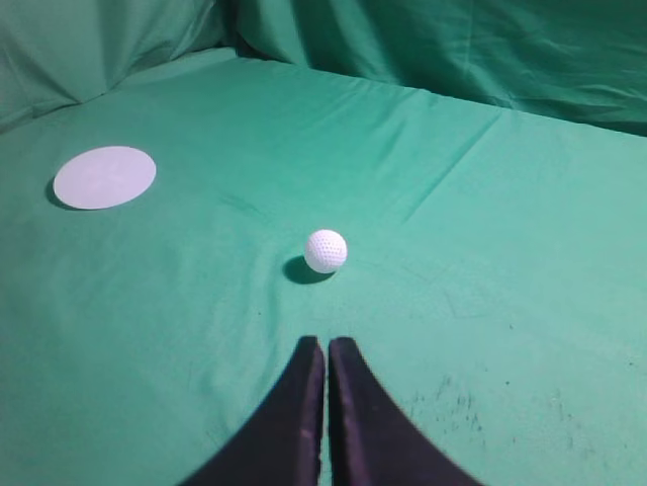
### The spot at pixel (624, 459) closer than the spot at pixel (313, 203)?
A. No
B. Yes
B.

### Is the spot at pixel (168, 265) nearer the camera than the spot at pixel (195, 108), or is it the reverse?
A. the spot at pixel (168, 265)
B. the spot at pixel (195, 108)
A.

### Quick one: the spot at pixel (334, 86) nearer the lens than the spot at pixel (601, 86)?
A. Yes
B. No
B.

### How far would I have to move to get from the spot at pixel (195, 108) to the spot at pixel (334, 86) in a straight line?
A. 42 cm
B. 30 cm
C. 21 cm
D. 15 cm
C.

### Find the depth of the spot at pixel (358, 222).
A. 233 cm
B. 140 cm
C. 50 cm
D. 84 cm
C.

